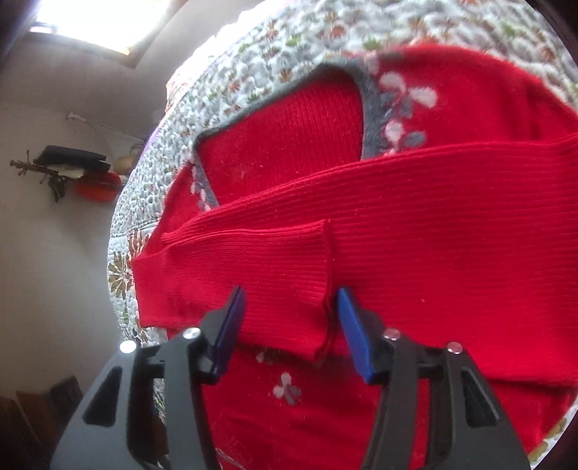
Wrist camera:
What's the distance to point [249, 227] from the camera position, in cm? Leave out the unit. 16.3
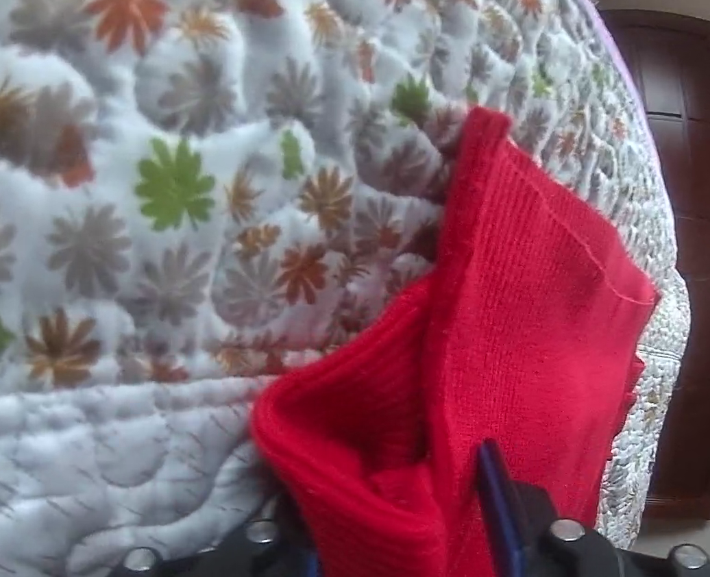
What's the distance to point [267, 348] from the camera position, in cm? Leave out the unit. 7.9
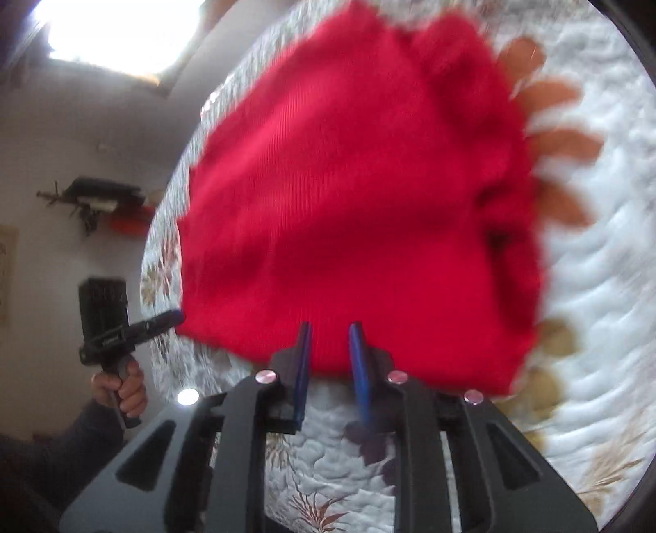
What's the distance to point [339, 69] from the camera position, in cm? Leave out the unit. 15.0
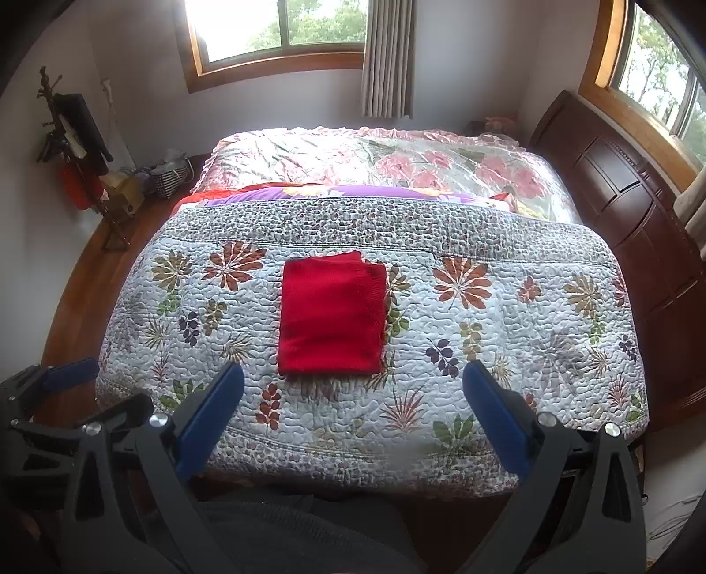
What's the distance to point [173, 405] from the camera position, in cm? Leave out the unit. 48.1
